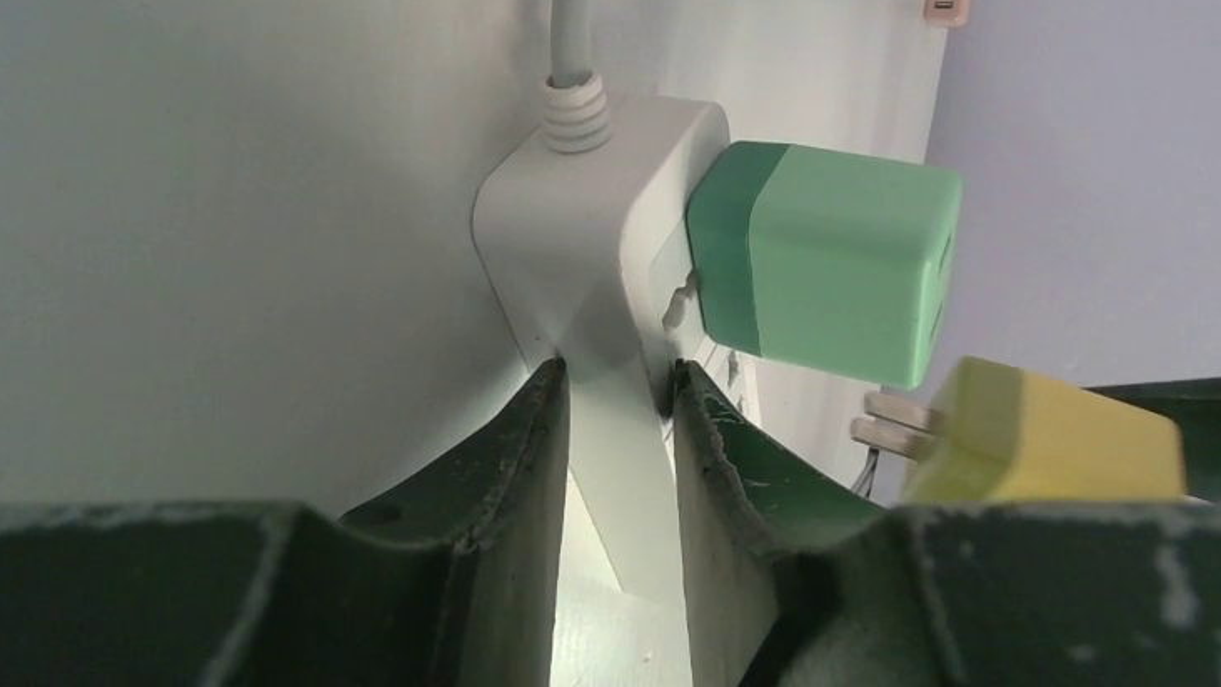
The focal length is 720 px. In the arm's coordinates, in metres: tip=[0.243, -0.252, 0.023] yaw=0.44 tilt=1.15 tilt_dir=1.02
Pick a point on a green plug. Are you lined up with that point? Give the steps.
Green plug: at (823, 227)
Spot straight below the gripper: (546, 356)
Error right in the image ≈ 0.003 m
Error up in the image ≈ 0.035 m
Image right, in the arm's axes = (cos(yaw), sin(yaw)) = (cos(0.44), sin(0.44)) = (0.905, 0.426)
Image up, in the arm's axes = (-sin(yaw), cos(yaw)) = (-0.426, 0.905)
Move = error right * image right + error up * image up = 0.003 * (0.905, 0.426) + 0.035 * (-0.426, 0.905) = (-0.012, 0.033) m
New position = tip + move = (0.243, -0.252) + (-0.012, 0.033) = (0.231, -0.219) m
Distance to move = sqrt((-0.012)^2 + 0.033^2) = 0.035 m
Lined up (within 0.02 m)? 0.035 >= 0.02, so no
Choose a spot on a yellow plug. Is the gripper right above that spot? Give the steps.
Yellow plug: at (1020, 437)
Spot straight below the gripper: (546, 356)
Error right in the image ≈ 0.028 m
Error up in the image ≈ -0.009 m
Image right, in the arm's axes = (cos(yaw), sin(yaw)) = (cos(0.44), sin(0.44)) = (0.905, 0.426)
Image up, in the arm's axes = (-sin(yaw), cos(yaw)) = (-0.426, 0.905)
Move = error right * image right + error up * image up = 0.028 * (0.905, 0.426) + (-0.009) * (-0.426, 0.905) = (0.029, 0.004) m
New position = tip + move = (0.243, -0.252) + (0.029, 0.004) = (0.272, -0.248) m
Distance to move = sqrt(0.029^2 + 0.004^2) = 0.029 m
Lined up (within 0.02 m)? 0.029 >= 0.02, so no
